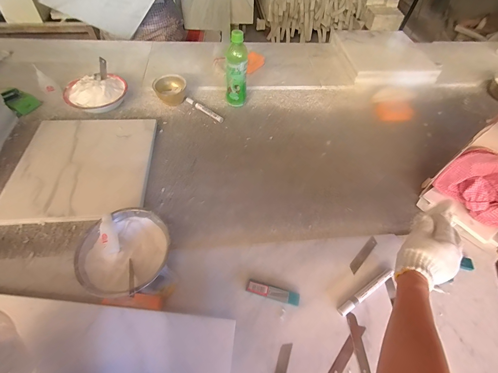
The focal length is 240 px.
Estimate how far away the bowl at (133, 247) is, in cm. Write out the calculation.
Opposite edges: (74, 253), (168, 253)
Actual size: about 17.9 cm
Size in the image = 168 - 74 = 94 px
Distance = focal length * actual size / size in the image = 240 * 17.9 / 94 = 45.7 cm
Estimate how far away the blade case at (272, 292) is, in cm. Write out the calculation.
Opposite edges: (246, 285), (299, 300)
Actual size: about 10.4 cm
Size in the image = sqrt((299 - 246)^2 + (300 - 285)^2) = 55 px
Distance = focal length * actual size / size in the image = 240 * 10.4 / 55 = 45.4 cm
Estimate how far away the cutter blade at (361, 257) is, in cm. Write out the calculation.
Opposite edges: (375, 238), (351, 270)
Actual size: about 8.4 cm
Size in the image = sqrt((375 - 351)^2 + (270 - 238)^2) = 40 px
Distance = focal length * actual size / size in the image = 240 * 8.4 / 40 = 50.4 cm
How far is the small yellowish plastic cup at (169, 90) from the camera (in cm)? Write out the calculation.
Opposite edges: (152, 87), (186, 87)
Actual size: about 10.6 cm
Size in the image = 186 - 152 = 34 px
Distance = focal length * actual size / size in the image = 240 * 10.6 / 34 = 74.8 cm
